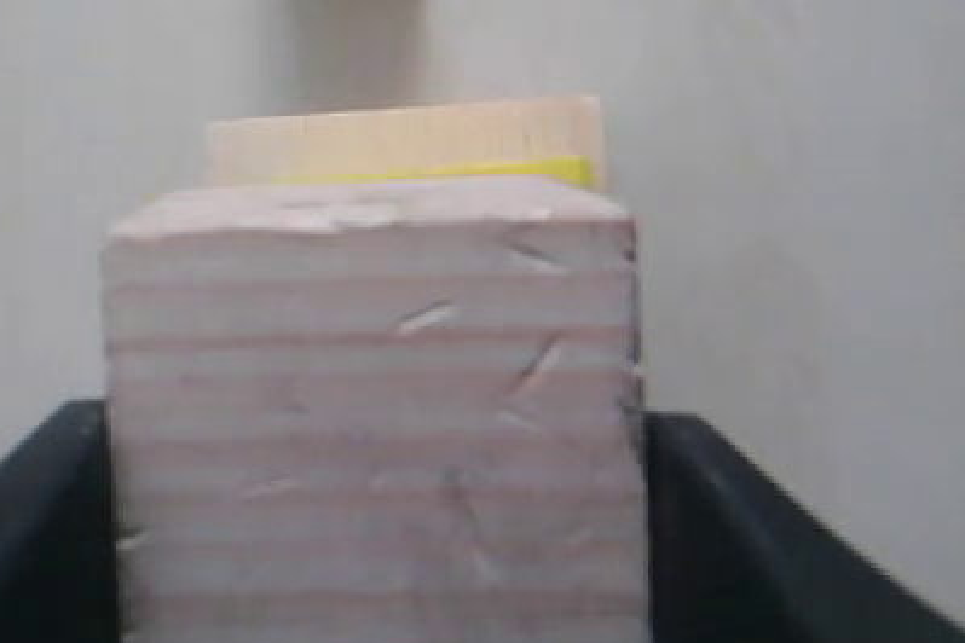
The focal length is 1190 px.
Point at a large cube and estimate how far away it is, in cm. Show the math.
Pixel: (373, 383)
Edge pixels: (116, 470), (638, 449)
Size in pixels = sqrt((638 - 116)**2 + (470 - 449)**2) = 522 px
Real size ~ 4.7 cm
Distance = focal length * real size / size in pixels = 1190 * 4.7 / 522 = 10.7 cm
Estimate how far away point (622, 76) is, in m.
0.301
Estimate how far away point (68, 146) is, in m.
0.323
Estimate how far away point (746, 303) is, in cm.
29.3
